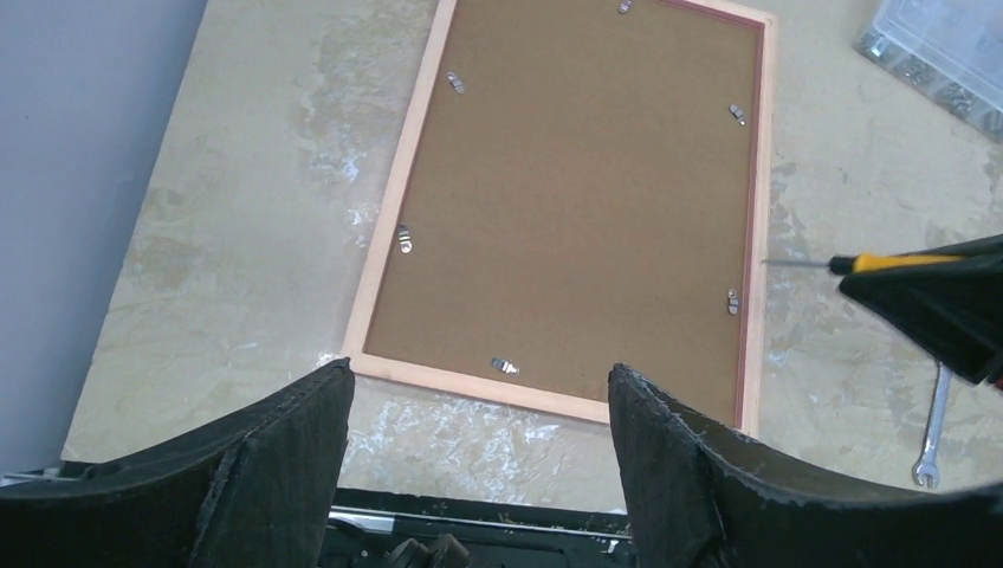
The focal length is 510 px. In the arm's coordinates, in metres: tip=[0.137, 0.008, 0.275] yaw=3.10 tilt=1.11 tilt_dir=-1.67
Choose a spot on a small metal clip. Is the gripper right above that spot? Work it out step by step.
Small metal clip: at (499, 363)
Where the gripper would land: (457, 405)
Error right in the picture ~ 0.033 m
Error up in the picture ~ 0.032 m
Picture right, in the arm's axes = (cos(yaw), sin(yaw)) = (cos(3.10), sin(3.10)) = (-0.999, 0.042)
Picture up, in the arm's axes = (-sin(yaw), cos(yaw)) = (-0.042, -0.999)
Move = error right * picture right + error up * picture up = 0.033 * (-0.999, 0.042) + 0.032 * (-0.042, -0.999) = (-0.034, -0.031) m
Target = tip + move = (0.137, 0.008) + (-0.034, -0.031) = (0.103, -0.023) m
Distance to move = sqrt((-0.034)**2 + (-0.031)**2) = 0.046 m
Lined up (within 0.02 m)? 0.046 >= 0.02, so no
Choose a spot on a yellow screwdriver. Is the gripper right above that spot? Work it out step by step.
Yellow screwdriver: at (845, 265)
Where the gripper would land: (457, 405)
Error right in the picture ~ 0.227 m
Error up in the picture ~ 0.079 m
Picture right, in the arm's axes = (cos(yaw), sin(yaw)) = (cos(3.10), sin(3.10)) = (-0.999, 0.042)
Picture up, in the arm's axes = (-sin(yaw), cos(yaw)) = (-0.042, -0.999)
Move = error right * picture right + error up * picture up = 0.227 * (-0.999, 0.042) + 0.079 * (-0.042, -0.999) = (-0.230, -0.069) m
Target = tip + move = (0.137, 0.008) + (-0.230, -0.069) = (-0.093, -0.061) m
Distance to move = sqrt((-0.230)**2 + (-0.069)**2) = 0.240 m
Lined up (within 0.02 m)? 0.240 >= 0.02, so no
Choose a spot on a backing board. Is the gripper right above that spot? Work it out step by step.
Backing board: at (576, 198)
Where the gripper would land: (457, 405)
Error right in the picture ~ 0.099 m
Error up in the picture ~ 0.178 m
Picture right, in the arm's axes = (cos(yaw), sin(yaw)) = (cos(3.10), sin(3.10)) = (-0.999, 0.042)
Picture up, in the arm's axes = (-sin(yaw), cos(yaw)) = (-0.042, -0.999)
Move = error right * picture right + error up * picture up = 0.099 * (-0.999, 0.042) + 0.178 * (-0.042, -0.999) = (-0.106, -0.174) m
Target = tip + move = (0.137, 0.008) + (-0.106, -0.174) = (0.031, -0.166) m
Distance to move = sqrt((-0.106)**2 + (-0.174)**2) = 0.204 m
Lined up (within 0.02 m)? 0.204 >= 0.02, so no
